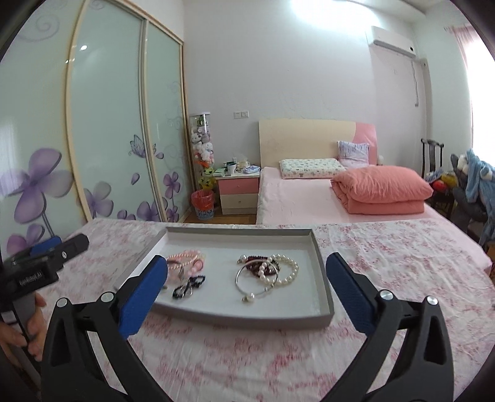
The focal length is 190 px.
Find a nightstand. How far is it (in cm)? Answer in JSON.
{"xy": [239, 189], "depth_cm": 204.3}
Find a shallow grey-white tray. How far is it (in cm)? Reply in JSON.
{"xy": [303, 305], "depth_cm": 23.5}
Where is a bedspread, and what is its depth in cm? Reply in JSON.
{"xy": [188, 352], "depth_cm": 17.2}
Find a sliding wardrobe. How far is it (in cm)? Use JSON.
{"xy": [93, 113], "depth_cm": 80.5}
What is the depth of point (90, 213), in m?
0.81
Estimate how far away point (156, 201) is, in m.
1.61
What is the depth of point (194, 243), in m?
0.40
